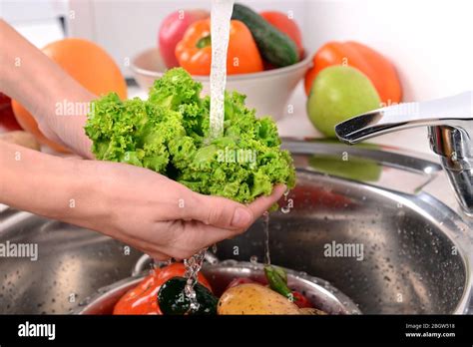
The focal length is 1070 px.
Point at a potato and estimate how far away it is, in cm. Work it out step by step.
Pixel: (254, 301)
Edge pixels: (220, 299), (296, 305)
Size in pixels = √((296 - 220)² + (305 - 299)²) = 76 px
Physical size ≈ 7.3 cm
Depth = focal length × physical size / size in pixels = 1070 × 7.3 / 76 = 102.8 cm
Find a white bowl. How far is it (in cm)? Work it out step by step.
Pixel: (252, 86)
Edge pixels: (131, 68), (292, 90)
Size in pixels = √((292 - 131)² + (90 - 68)²) = 162 px
Physical size ≈ 20.4 cm
Depth = focal length × physical size / size in pixels = 1070 × 20.4 / 162 = 134.7 cm
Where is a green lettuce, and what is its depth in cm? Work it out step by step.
Pixel: (189, 140)
Edge pixels: (91, 112), (292, 168)
Size in pixels = √((292 - 91)² + (168 - 112)²) = 209 px
Physical size ≈ 18.9 cm
Depth = focal length × physical size / size in pixels = 1070 × 18.9 / 209 = 96.8 cm
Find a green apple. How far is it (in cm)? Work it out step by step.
Pixel: (339, 97)
Edge pixels: (308, 117), (368, 79)
Size in pixels = √((368 - 308)² + (117 - 79)²) = 71 px
Physical size ≈ 8.4 cm
Depth = focal length × physical size / size in pixels = 1070 × 8.4 / 71 = 126.6 cm
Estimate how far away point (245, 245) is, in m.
1.23
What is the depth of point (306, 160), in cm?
126.1
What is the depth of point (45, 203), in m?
0.95
